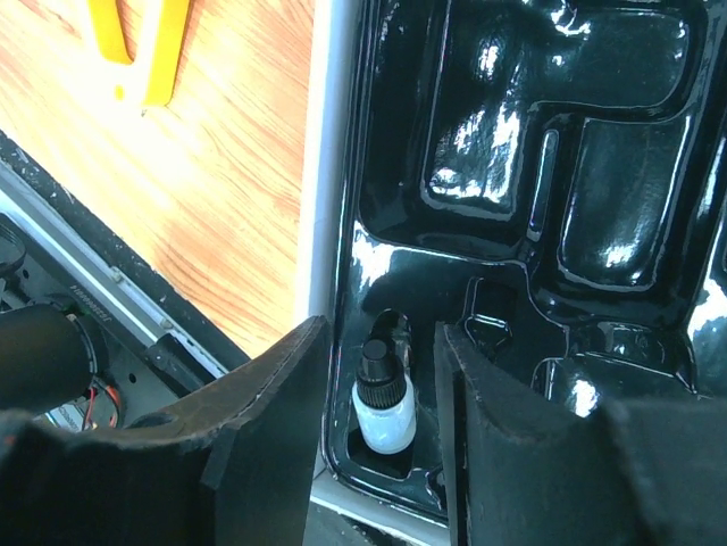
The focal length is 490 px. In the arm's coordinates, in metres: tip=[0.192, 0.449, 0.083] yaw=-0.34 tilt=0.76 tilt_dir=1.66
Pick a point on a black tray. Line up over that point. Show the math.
Black tray: at (596, 215)
Going straight down, the gripper lands at: (398, 316)
Offset right in the image ~ 0.060 m
Offset up in the image ~ 0.035 m
Image right, in the arm's axes = (cos(yaw), sin(yaw)) = (cos(-0.34), sin(-0.34)) = (0.943, -0.333)
Image up, in the arm's axes = (-sin(yaw), cos(yaw)) = (0.333, 0.943)
Move = offset right * image right + offset up * image up = 0.060 * (0.943, -0.333) + 0.035 * (0.333, 0.943) = (0.068, 0.013) m
Goal = tip + move = (0.192, 0.449) + (0.068, 0.013) = (0.260, 0.462) m
Distance to move = sqrt(0.068**2 + 0.013**2) = 0.069 m
Lined up already (within 0.02 m)? 0.069 >= 0.02, so no
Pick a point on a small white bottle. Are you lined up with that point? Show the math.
Small white bottle: at (382, 393)
Going straight down, the gripper lands at: (398, 316)
Offset right in the image ~ -0.002 m
Offset up in the image ~ -0.024 m
Image right, in the arm's axes = (cos(yaw), sin(yaw)) = (cos(-0.34), sin(-0.34)) = (0.943, -0.333)
Image up, in the arm's axes = (-sin(yaw), cos(yaw)) = (0.333, 0.943)
Move = offset right * image right + offset up * image up = -0.002 * (0.943, -0.333) + (-0.024) * (0.333, 0.943) = (-0.010, -0.022) m
Goal = tip + move = (0.192, 0.449) + (-0.010, -0.022) = (0.182, 0.427) m
Distance to move = sqrt((-0.010)**2 + (-0.022)**2) = 0.024 m
Lined up (within 0.02 m)? 0.024 >= 0.02, so no
